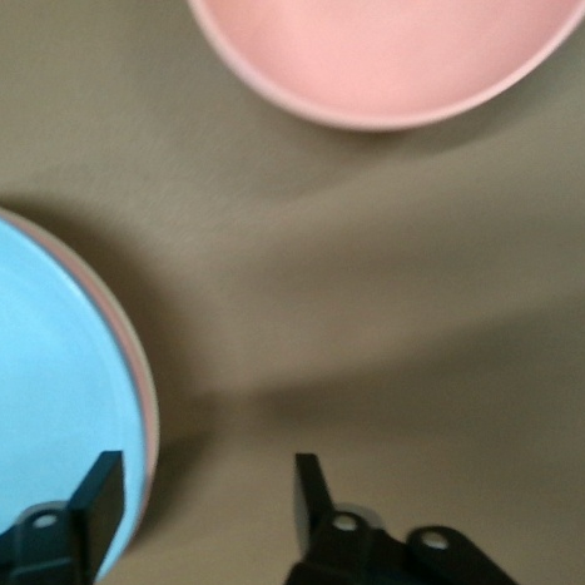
[request] How far is it from the fingertips to the pink plate at (137, 376)? Use a full sentence.
[reply] The separation between the fingertips and the pink plate at (137, 376) measures 55 millimetres.
